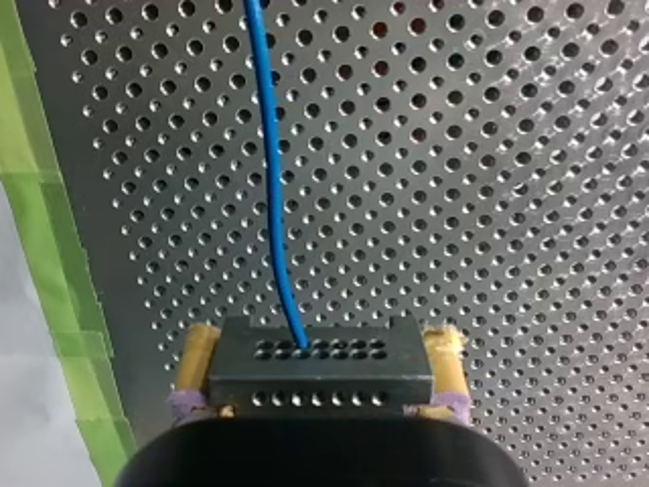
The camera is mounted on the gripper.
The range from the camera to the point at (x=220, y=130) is 36.0 centimetres.
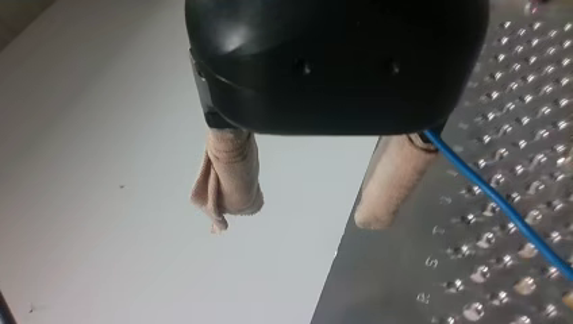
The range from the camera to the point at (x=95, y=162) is 134.1 centimetres.
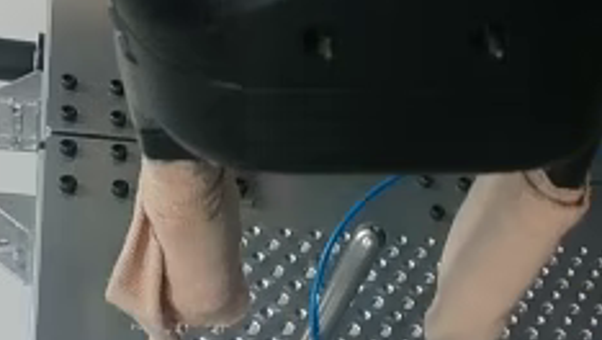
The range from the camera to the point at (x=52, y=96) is 50.5 centimetres.
